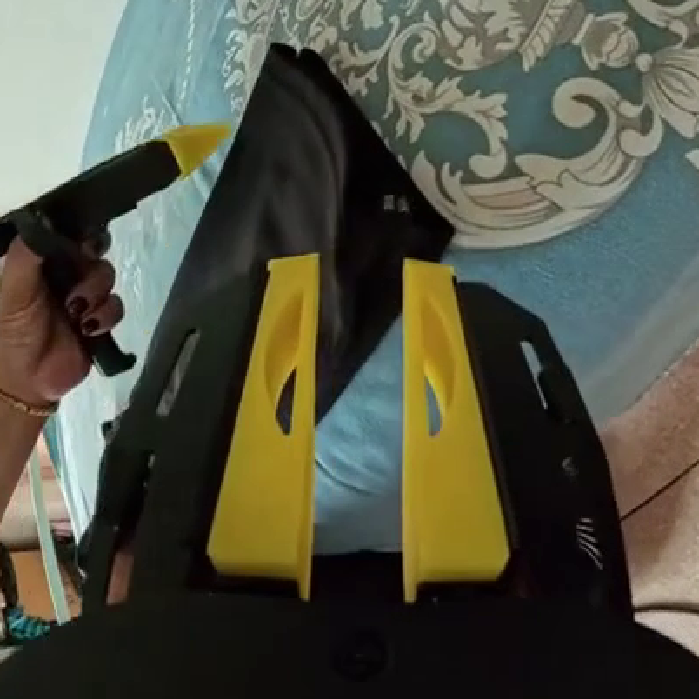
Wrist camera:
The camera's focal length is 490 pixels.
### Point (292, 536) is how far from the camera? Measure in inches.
3

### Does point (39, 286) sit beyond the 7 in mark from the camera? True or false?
true

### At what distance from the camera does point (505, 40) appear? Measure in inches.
6

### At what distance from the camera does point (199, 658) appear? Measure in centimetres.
5

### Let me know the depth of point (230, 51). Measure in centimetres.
34

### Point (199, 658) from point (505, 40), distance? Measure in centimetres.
19

